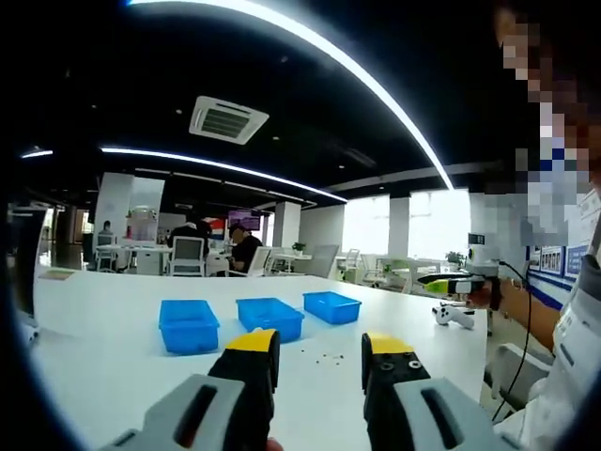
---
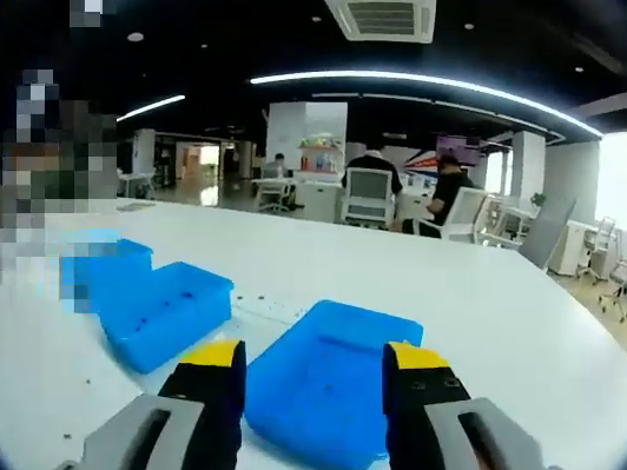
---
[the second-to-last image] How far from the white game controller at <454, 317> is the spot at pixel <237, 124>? 2.73 meters
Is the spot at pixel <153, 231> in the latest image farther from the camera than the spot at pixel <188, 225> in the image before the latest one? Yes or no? No
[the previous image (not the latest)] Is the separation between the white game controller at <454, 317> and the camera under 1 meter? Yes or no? Yes
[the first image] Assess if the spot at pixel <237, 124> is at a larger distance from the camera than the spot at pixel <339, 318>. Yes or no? Yes
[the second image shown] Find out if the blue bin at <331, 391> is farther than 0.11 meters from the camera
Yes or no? Yes
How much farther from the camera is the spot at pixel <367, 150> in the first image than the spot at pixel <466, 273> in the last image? 2.47 meters
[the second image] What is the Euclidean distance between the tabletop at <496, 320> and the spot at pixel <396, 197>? 2.30 meters
